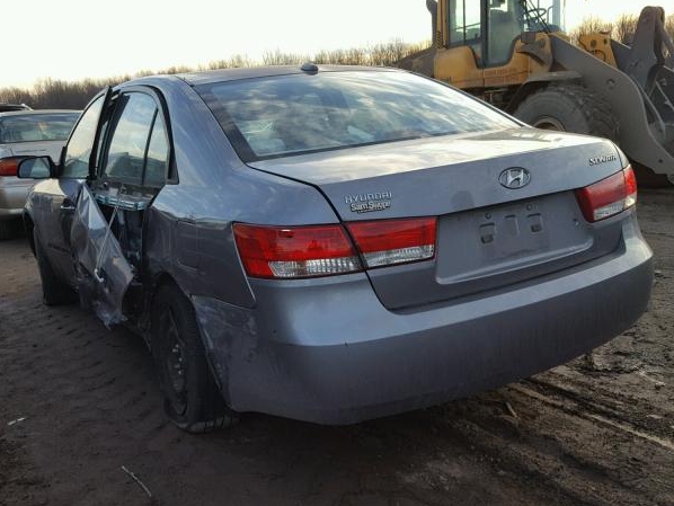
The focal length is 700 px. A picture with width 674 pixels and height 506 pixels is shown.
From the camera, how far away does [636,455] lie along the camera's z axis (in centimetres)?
277

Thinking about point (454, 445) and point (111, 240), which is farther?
point (111, 240)

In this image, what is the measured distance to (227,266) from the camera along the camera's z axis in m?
2.54

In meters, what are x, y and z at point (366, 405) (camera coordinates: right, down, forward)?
(0.10, 0.52, 2.36)

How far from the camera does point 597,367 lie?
3.68 metres

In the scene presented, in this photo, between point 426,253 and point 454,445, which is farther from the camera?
point 454,445

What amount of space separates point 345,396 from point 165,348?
1.31 metres

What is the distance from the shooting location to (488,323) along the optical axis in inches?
96.6

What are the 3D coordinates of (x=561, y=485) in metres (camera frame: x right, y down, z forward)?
(0.85, 0.87, 2.61)

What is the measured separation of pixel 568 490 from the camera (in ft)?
8.43

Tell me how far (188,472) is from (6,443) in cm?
104

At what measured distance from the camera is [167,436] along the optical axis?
3253 millimetres

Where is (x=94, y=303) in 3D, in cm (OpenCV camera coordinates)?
(-140, 29, 402)

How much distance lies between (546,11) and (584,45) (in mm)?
696

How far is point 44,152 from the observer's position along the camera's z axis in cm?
922

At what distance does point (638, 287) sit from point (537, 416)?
29.8 inches

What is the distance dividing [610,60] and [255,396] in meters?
8.15

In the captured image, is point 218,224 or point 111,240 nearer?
point 218,224

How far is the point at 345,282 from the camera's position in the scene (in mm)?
2343

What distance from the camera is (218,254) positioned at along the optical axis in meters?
2.59

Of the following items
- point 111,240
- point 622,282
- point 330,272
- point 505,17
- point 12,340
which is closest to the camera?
point 330,272

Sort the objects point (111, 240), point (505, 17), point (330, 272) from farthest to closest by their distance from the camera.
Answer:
1. point (505, 17)
2. point (111, 240)
3. point (330, 272)

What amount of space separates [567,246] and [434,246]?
634 millimetres
